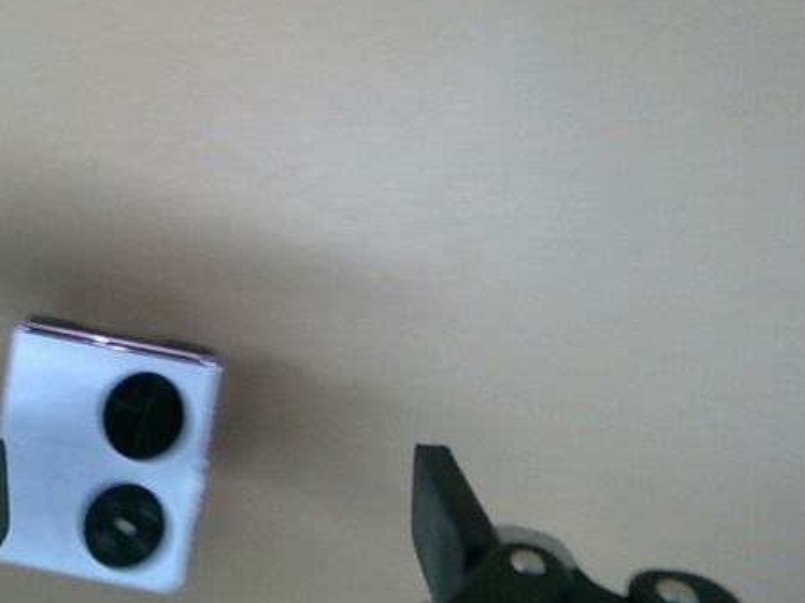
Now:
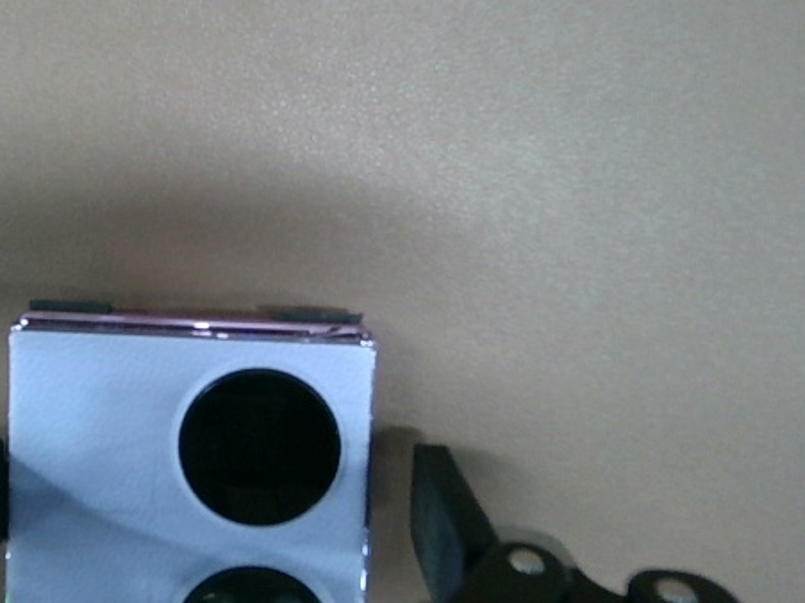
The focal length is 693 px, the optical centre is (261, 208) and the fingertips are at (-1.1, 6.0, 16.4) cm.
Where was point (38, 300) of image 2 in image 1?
[35, 314]
